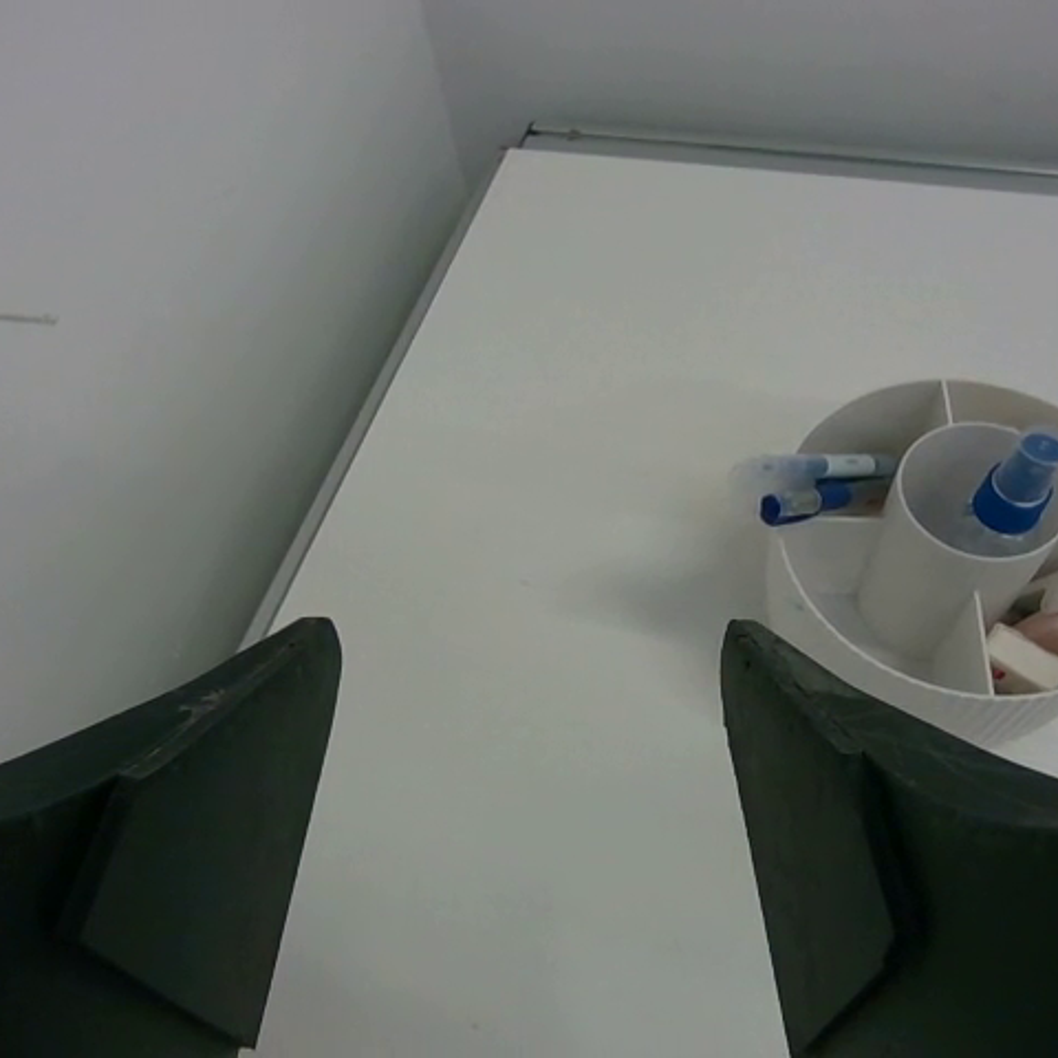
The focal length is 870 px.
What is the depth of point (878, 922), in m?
0.076
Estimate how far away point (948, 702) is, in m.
0.309
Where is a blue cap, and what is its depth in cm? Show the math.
Position in the image: (1017, 490)
Opposite edges: (993, 530), (1053, 430)
Size in the image = sqrt((1053 - 993)^2 + (530 - 430)^2) = 117 px
True size ≈ 4.2 cm
Depth = focal length * true size / size in the image = 870 * 4.2 / 117 = 31.2 cm
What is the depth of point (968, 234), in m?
0.535
